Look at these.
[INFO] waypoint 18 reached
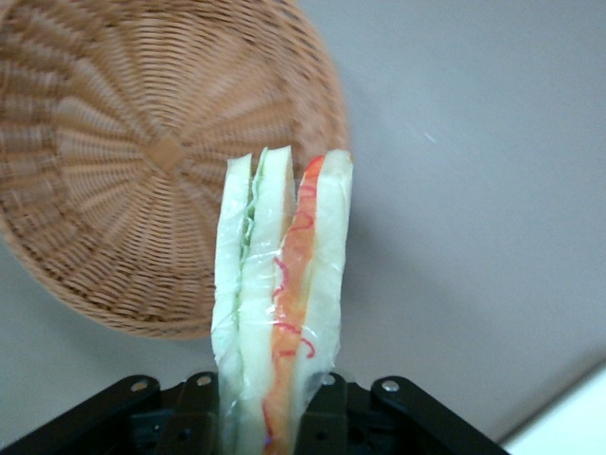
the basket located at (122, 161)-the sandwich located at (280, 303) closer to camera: the sandwich
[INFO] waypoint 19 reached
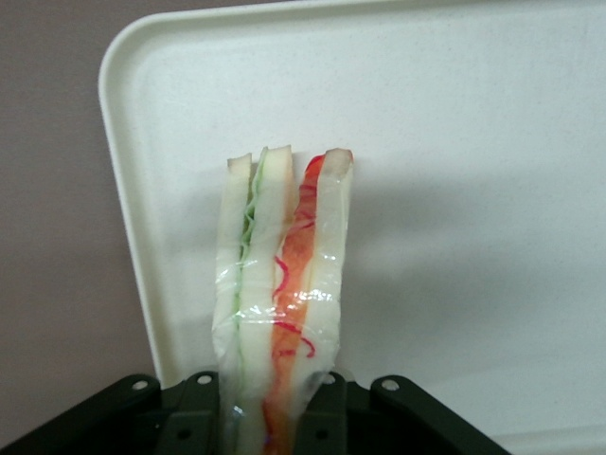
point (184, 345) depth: 205 mm
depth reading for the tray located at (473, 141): 187 mm
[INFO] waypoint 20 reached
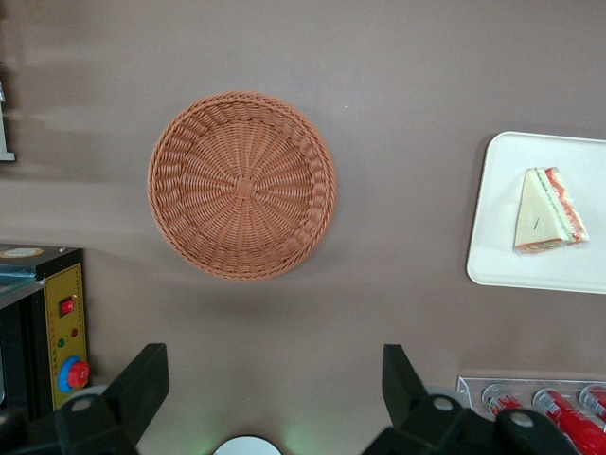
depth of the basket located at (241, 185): 610 mm
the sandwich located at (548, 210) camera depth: 563 mm
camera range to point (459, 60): 587 mm
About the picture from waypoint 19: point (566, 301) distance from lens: 209 mm
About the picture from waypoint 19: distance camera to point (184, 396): 109 mm
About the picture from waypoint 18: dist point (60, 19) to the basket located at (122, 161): 109 mm
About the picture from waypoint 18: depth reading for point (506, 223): 299 mm
